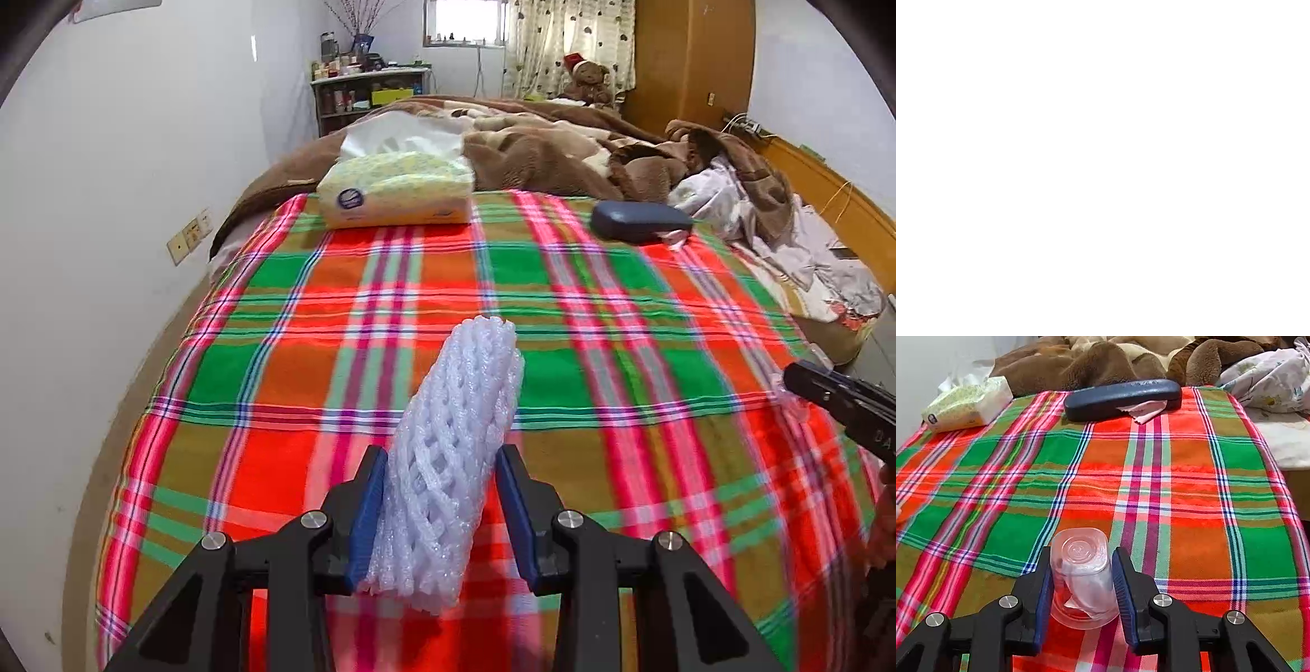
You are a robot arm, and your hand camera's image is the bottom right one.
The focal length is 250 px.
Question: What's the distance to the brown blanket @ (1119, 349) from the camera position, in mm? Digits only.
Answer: 443

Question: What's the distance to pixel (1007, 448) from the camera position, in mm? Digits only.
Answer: 265

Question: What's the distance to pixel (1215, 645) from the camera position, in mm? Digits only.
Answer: 68

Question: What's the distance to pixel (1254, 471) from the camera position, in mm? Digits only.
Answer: 193

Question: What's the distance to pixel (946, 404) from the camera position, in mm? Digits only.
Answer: 306

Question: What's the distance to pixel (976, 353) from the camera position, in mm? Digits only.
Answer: 1231

